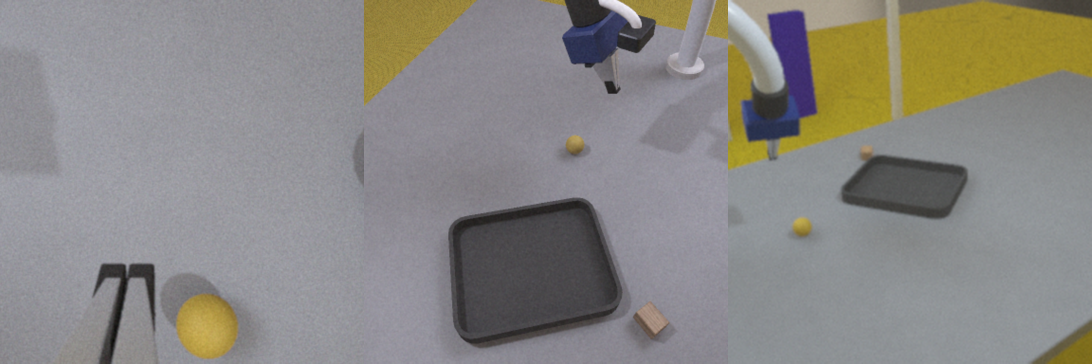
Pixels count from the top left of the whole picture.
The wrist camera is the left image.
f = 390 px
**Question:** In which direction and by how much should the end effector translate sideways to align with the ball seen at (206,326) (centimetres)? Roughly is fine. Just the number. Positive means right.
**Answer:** +3

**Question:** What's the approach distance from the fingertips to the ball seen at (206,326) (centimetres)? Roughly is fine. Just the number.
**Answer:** 9

